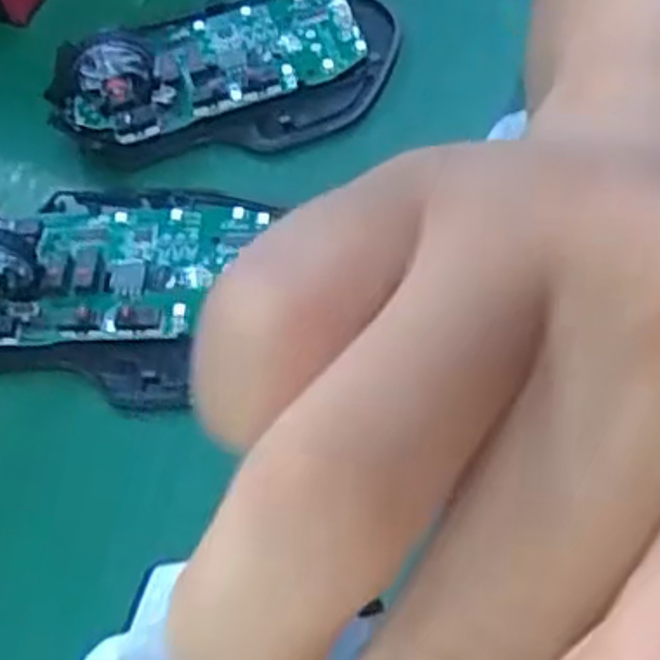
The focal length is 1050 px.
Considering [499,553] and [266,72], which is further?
[266,72]

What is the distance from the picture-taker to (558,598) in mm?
99

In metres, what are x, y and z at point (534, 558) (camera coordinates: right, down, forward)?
(0.019, 0.022, 0.099)

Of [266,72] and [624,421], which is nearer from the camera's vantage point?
[624,421]

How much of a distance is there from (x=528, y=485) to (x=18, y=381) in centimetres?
23.6

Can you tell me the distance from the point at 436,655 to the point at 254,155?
0.261m

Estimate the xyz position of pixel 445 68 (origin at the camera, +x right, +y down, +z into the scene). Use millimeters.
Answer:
(40, -91, 360)

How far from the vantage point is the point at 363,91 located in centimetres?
35.0

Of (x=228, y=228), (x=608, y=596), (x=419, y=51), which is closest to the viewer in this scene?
(x=608, y=596)

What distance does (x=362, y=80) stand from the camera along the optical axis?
0.350 m

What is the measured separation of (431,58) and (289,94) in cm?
5.4

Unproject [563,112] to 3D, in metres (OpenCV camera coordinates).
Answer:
(0.039, -0.037, 0.175)

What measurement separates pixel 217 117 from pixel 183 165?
0.020m

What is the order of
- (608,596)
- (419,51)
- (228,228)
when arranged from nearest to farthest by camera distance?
(608,596), (228,228), (419,51)

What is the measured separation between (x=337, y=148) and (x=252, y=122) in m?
0.029

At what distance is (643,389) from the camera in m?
0.100

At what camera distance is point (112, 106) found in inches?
13.54

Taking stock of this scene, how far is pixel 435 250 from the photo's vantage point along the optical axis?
0.112 meters

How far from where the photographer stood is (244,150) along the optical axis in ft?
1.125

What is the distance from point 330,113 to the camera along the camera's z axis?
13.64 inches

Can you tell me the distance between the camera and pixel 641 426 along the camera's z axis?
0.327 ft

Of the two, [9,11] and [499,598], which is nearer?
[499,598]

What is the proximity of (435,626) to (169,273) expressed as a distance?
0.226 meters
